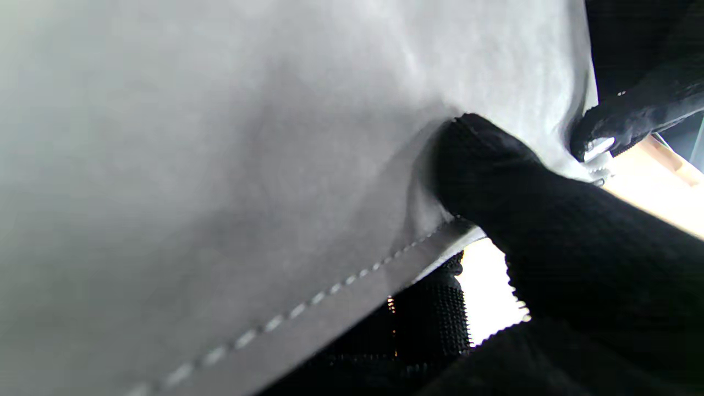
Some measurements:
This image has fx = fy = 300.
viewer distance to the surface at (537, 291) (centimetres) = 6.1
front-most of the surface at (535, 185), the surface at (647, 168) = surface at (535, 185)
the surface at (554, 202) camera distance (centimetres) = 6.3
distance between the surface at (535, 185) and the surface at (525, 197) (centimetres) = 0.4
